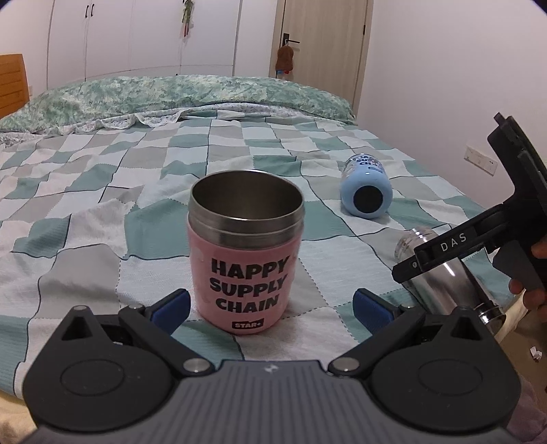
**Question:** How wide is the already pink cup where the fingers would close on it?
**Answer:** Just about 7.0 centimeters.

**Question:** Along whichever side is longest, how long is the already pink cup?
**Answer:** Looks like 12.9 centimeters.

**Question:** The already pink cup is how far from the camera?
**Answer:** About 14.2 centimeters.

